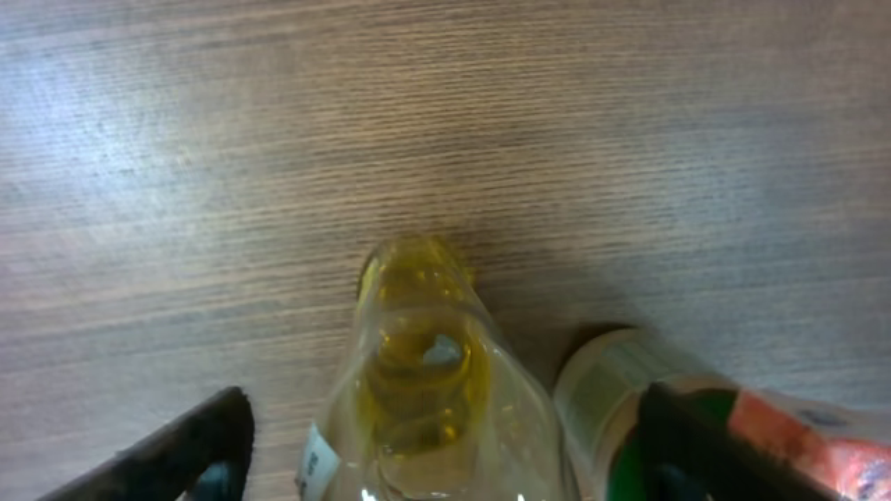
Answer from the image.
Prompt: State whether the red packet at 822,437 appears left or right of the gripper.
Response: Right.

